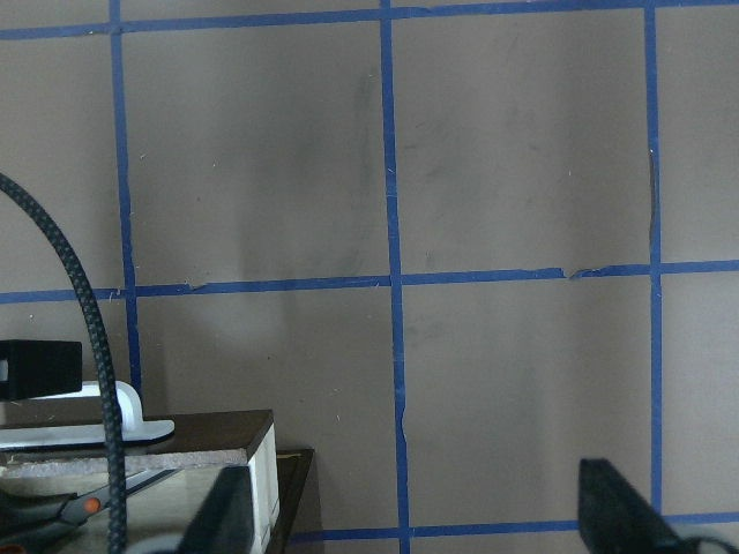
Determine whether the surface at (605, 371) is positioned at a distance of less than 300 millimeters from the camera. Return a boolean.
False

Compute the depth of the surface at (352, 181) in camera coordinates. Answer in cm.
48.5 centimeters.

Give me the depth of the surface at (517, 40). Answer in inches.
18.7 inches.

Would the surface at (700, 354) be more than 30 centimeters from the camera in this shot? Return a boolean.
True

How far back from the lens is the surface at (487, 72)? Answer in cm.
47.8 centimeters.

